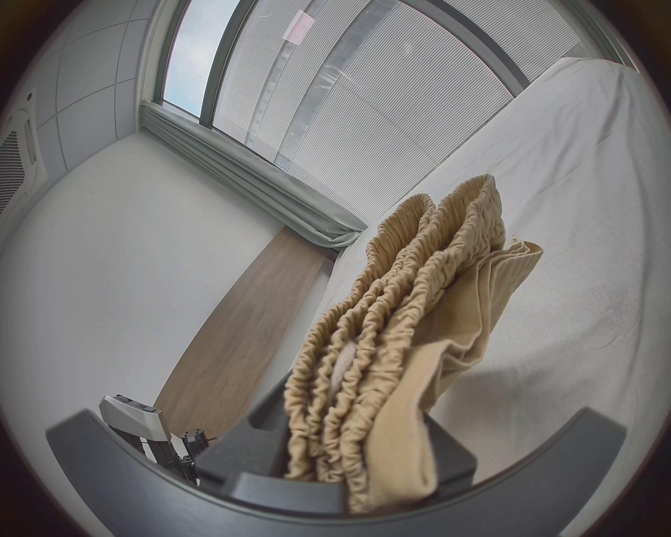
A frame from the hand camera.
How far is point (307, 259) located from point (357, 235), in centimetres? about 39.8 cm
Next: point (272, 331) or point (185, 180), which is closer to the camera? point (272, 331)
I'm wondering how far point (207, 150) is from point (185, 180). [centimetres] about 31.0 cm
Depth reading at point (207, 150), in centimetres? about 103.9 cm
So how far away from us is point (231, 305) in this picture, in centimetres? about 88.8 cm
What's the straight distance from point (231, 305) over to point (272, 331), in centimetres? about 26.2 cm
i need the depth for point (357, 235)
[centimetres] about 126.7 cm
